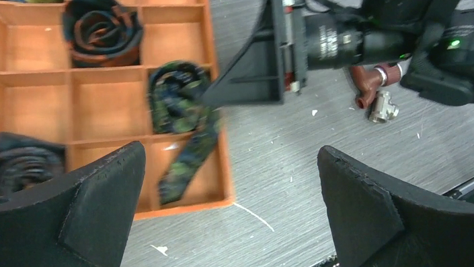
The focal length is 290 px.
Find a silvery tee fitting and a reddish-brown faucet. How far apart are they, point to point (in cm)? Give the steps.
Silvery tee fitting: at (386, 110), depth ≈ 43.6 cm
Reddish-brown faucet: at (384, 75), depth ≈ 44.3 cm
Difference in the image plane ≈ 5.4 cm
Depth difference = 44.3 - 43.6 = 0.7 cm
Straight-line distance = √(difference in the image plane² + depth difference²) = √(5.4² + 0.7²) = 5.4 cm
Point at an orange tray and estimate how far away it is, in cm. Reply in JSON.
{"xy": [74, 107], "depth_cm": 34.1}
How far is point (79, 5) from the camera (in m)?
0.324
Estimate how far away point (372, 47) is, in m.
0.272
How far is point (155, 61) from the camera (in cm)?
38.9
